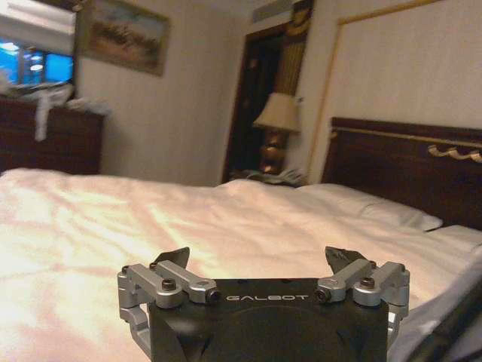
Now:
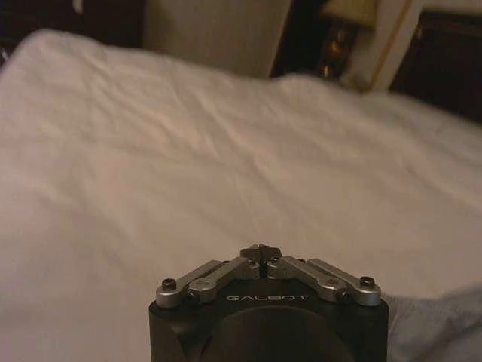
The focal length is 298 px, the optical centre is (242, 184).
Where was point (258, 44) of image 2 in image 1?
[208, 149]
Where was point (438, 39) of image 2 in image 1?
[348, 138]
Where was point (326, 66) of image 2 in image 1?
[267, 165]
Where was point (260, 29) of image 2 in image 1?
[209, 137]
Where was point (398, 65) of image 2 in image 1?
[324, 158]
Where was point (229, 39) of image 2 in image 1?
[181, 148]
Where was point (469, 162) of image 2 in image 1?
[377, 238]
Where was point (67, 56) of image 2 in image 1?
[34, 191]
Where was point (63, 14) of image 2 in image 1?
[27, 145]
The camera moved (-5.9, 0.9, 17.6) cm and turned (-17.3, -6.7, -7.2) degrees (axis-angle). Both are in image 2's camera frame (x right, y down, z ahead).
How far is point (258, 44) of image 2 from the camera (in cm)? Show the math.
Same point in image 1: (208, 149)
Lens distortion: small
Corrected for the turn = (208, 149) rotated by (17.3, 6.7, 7.2) degrees = (253, 50)
Disparity in y = 50 - 44 = 6 px, too small to triangulate
Depth ~ 346.6 cm
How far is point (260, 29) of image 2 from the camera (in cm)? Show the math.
Same point in image 1: (209, 137)
Lens distortion: small
Corrected for the turn = (209, 137) rotated by (17.3, 6.7, 7.2) degrees = (255, 36)
Disparity in y = 36 - 29 = 7 px, too small to triangulate
Depth ~ 337.9 cm
